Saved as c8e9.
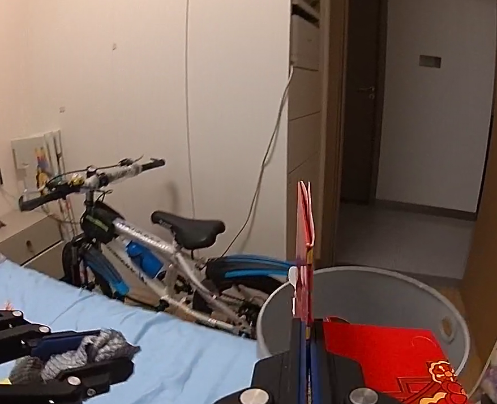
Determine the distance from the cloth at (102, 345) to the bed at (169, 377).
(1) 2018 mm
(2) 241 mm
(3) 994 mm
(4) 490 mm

(4) 490 mm

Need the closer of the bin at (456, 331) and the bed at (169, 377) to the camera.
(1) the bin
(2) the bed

(1) the bin

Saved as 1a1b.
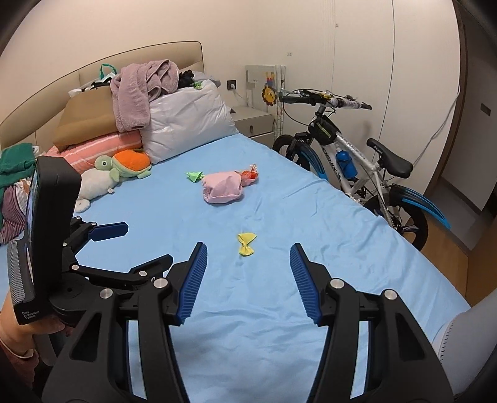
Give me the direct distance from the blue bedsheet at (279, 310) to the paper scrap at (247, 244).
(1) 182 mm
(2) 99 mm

(1) 182 mm

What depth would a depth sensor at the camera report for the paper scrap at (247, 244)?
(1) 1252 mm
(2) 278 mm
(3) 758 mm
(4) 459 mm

(4) 459 mm

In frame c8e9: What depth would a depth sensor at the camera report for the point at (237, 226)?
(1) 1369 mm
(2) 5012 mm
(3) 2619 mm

(1) 1369 mm

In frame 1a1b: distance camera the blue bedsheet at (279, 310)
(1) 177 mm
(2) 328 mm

(2) 328 mm

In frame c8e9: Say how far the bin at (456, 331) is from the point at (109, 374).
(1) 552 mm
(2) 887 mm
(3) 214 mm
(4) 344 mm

(4) 344 mm

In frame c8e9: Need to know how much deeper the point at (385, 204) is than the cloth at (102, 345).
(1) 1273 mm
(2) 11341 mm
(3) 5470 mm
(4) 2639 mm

(4) 2639 mm

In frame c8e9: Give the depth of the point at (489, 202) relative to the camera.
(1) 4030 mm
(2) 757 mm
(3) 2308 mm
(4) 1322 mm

(4) 1322 mm

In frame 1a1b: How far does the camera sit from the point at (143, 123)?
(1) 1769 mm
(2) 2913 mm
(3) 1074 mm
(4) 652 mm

(4) 652 mm

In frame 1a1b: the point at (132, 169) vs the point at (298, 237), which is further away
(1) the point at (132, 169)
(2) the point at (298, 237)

(1) the point at (132, 169)

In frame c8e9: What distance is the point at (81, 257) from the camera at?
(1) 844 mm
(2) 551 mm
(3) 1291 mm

(3) 1291 mm

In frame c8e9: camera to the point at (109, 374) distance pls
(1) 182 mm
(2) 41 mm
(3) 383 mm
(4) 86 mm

(1) 182 mm

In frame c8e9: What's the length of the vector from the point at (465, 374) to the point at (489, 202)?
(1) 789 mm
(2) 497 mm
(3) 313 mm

(1) 789 mm

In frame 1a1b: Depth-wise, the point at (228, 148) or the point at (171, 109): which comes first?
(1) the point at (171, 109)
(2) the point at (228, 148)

(1) the point at (171, 109)

